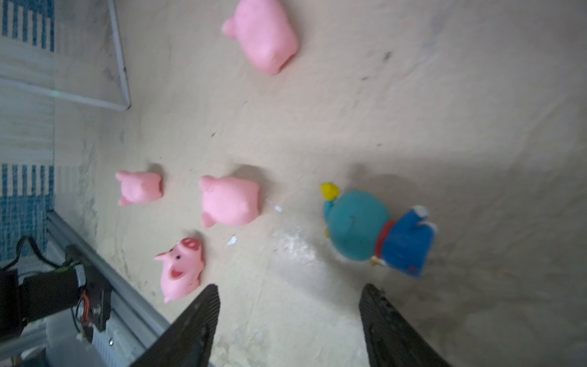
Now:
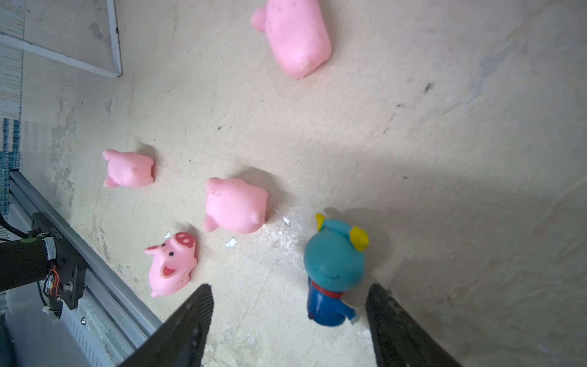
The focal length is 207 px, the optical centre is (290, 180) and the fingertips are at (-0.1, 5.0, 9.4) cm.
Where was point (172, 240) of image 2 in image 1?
[179, 245]
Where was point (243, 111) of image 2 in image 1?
[231, 115]
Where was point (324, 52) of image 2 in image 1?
[289, 44]
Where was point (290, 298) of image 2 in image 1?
[290, 286]
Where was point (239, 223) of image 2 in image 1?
[233, 214]
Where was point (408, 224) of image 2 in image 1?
[389, 189]
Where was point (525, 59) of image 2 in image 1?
[468, 12]
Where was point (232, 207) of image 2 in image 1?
[225, 200]
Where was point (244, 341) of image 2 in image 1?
[253, 338]
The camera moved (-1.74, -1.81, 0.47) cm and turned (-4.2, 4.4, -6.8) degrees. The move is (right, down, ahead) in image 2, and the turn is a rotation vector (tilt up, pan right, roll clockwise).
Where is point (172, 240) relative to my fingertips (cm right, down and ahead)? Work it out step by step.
Same point in image 1: (179, 245)
Lens distortion: small
With the camera's turn undone = (179, 245) rotated by (4.2, -4.4, 6.8) degrees = (154, 217)
Shift in y = 217 − 240 = -23 px
Pixels from centre = 217 − 180 = 37 px
Depth = (focal length × move down − pixels from centre × move ahead) / shift = (207 × (-1.81) − 37 × 0.47) / (-23) = (-374.67 − 17.39) / (-23) = -392.06 / (-23) = 17.0 cm
Right of the camera ≈ -9.7 cm
Down from the camera ≈ 4.6 cm
Offset = (right, down, depth) − fingertips = (-9.7, 4.6, 17.0) − (-0.1, 5.0, 9.4) = (-9.6, -0.4, 7.6) cm
Would closing now pinch that exact spot? no
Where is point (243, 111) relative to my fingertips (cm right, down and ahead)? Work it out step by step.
Same point in image 1: (231, 115)
Lens distortion: small
With the camera's turn undone = (231, 115) rotated by (4.2, -4.4, 6.8) degrees = (221, 88)
Shift in y = 88 − 111 = -23 px
Pixels from centre = 88 − 180 = -92 px
Depth = (focal length × move down − pixels from centre × move ahead) / shift = (207 × (-1.81) − (-92) × 0.47) / (-23) = (-374.67 − (-43.24)) / (-23) = -331.43 / (-23) = 14.4 cm
Right of the camera ≈ -3.3 cm
Down from the camera ≈ -4.5 cm
Offset = (right, down, depth) − fingertips = (-3.3, -4.5, 14.4) − (-0.1, 5.0, 9.4) = (-3.2, -9.5, 5.0) cm
Would closing now pinch that exact spot? no
